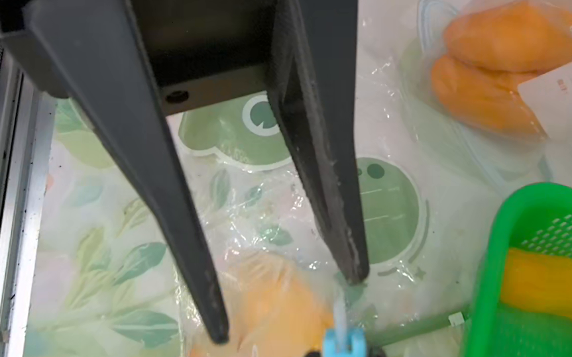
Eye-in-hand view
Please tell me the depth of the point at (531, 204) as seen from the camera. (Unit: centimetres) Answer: 36.4
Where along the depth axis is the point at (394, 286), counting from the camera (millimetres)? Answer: 431
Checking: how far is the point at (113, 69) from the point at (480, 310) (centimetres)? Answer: 32.2
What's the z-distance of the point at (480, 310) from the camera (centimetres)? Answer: 33.8
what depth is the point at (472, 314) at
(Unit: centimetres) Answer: 34.1
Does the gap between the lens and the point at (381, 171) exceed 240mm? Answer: Yes.
